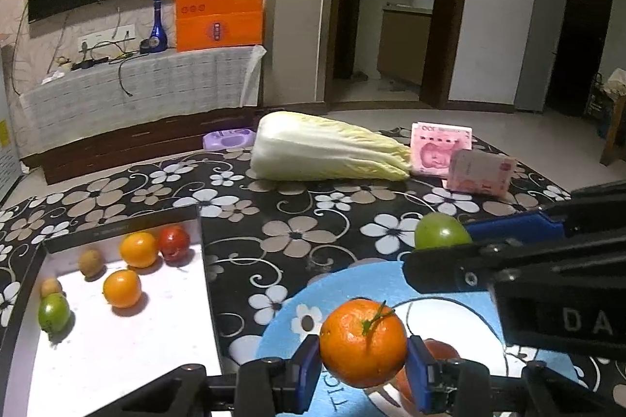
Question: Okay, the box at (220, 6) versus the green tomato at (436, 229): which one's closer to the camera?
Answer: the green tomato

